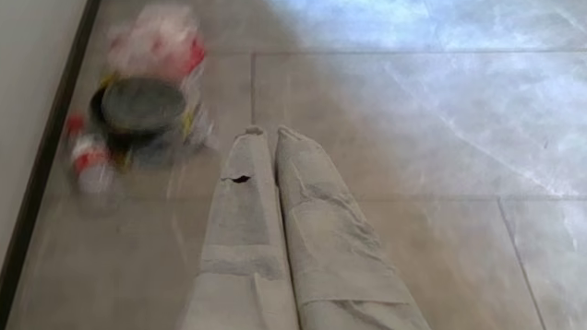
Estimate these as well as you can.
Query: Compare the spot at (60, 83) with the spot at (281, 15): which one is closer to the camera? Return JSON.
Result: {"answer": "spot at (60, 83)"}
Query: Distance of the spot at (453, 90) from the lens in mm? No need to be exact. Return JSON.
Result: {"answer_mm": 1239}
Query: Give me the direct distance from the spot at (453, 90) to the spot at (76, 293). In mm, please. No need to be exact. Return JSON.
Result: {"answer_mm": 813}
